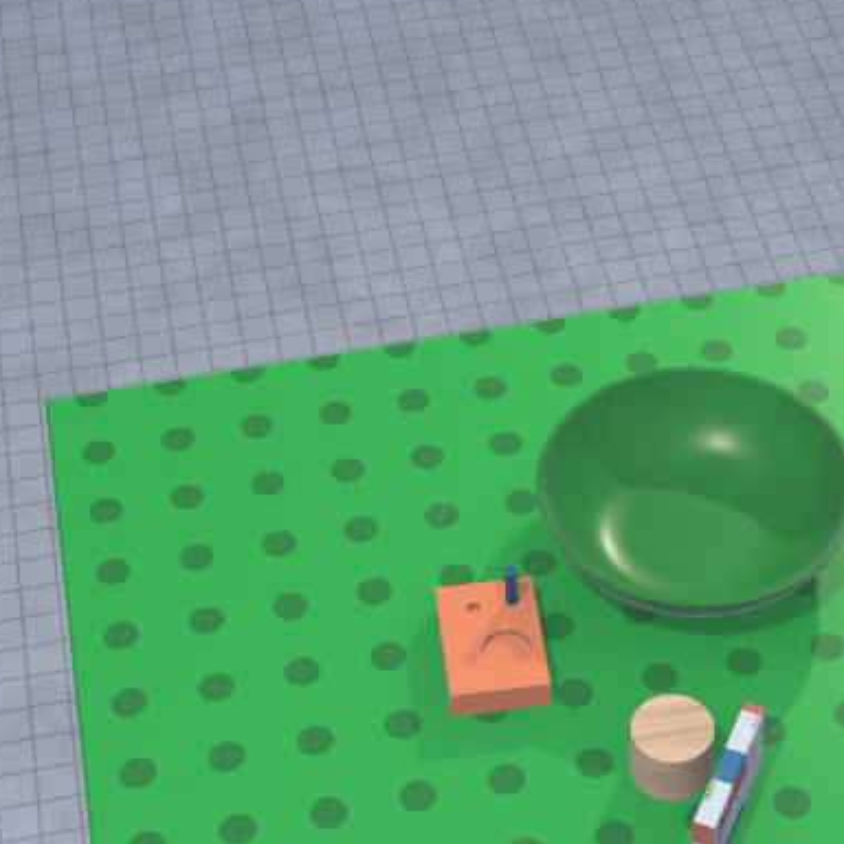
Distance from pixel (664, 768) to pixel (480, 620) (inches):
4.6
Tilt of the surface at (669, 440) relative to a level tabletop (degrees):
36
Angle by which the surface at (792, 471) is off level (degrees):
39
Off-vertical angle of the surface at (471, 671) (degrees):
89
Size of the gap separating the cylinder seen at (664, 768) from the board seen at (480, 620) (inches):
1.7
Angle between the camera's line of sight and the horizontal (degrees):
46
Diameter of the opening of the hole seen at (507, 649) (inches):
0.9
